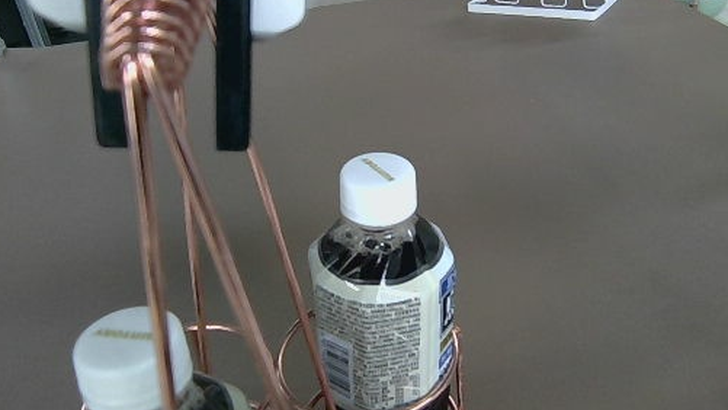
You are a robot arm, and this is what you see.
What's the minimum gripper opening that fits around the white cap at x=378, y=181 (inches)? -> 1.2
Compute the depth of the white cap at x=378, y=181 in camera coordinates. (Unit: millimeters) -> 257
